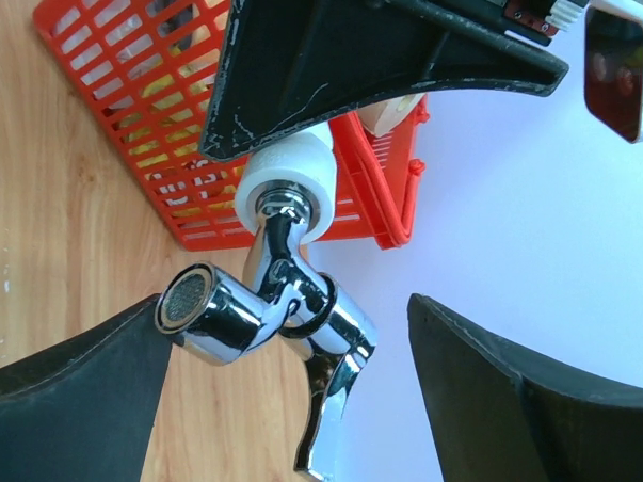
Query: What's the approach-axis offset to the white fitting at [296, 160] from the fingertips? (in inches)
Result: 1.9 in
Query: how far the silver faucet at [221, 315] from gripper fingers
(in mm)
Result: 37 mm
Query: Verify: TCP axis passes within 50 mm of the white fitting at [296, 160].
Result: yes
